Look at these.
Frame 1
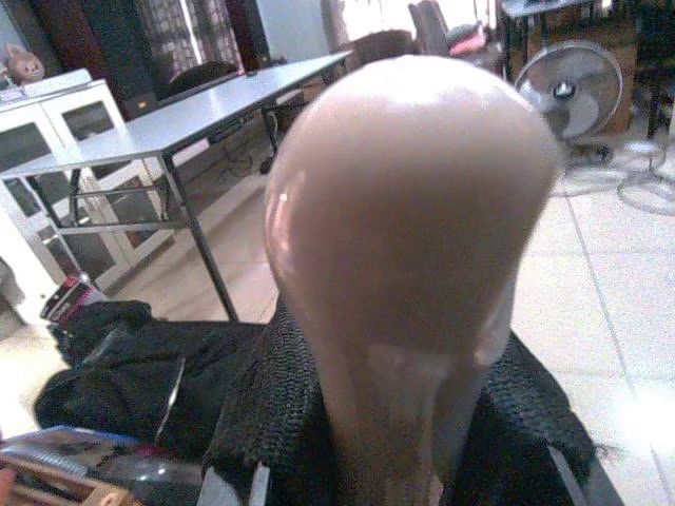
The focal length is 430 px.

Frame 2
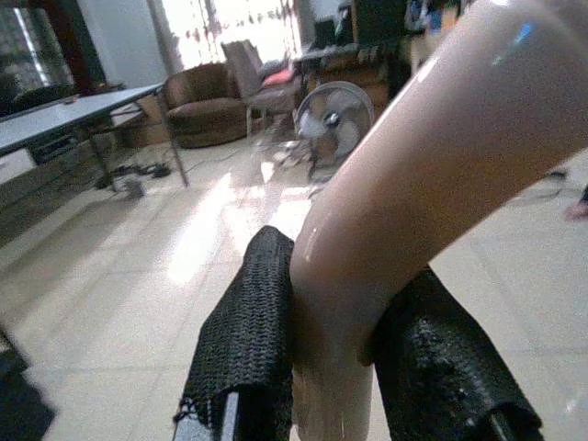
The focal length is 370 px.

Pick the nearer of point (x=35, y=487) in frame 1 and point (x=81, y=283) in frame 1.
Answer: Point (x=35, y=487) in frame 1.
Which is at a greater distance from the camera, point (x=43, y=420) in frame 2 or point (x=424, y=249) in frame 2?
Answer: Point (x=43, y=420) in frame 2.
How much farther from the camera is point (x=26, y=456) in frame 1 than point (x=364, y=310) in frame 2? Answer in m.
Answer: 0.488 m.
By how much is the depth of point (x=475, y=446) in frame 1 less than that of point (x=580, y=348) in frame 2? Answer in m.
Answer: 0.833 m.
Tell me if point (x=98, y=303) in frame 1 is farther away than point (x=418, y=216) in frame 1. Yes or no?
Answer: Yes.
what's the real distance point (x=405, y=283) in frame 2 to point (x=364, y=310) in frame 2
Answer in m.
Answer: 0.009 m.
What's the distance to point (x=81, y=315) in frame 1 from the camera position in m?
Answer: 1.161 m.
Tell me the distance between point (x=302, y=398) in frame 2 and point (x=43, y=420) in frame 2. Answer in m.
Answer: 1.205 m.
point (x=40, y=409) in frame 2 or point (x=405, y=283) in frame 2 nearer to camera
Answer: Point (x=405, y=283) in frame 2.
